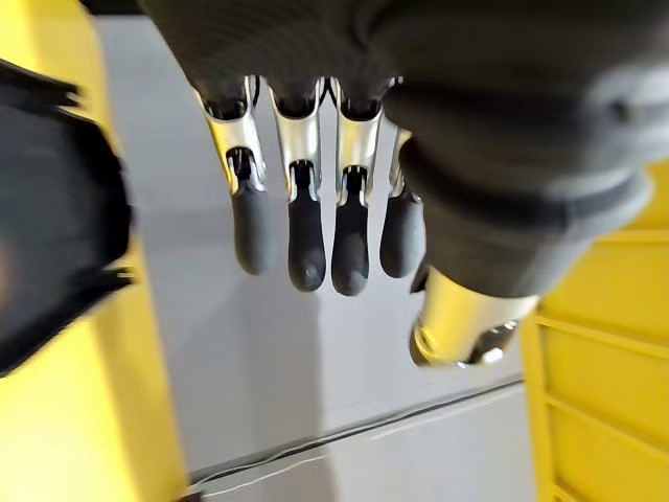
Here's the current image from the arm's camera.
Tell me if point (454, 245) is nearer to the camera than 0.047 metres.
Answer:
no
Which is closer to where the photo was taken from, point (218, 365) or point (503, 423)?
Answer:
point (218, 365)
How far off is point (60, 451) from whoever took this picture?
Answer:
0.186 metres
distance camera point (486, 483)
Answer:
0.934 metres
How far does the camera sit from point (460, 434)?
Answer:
0.901 metres
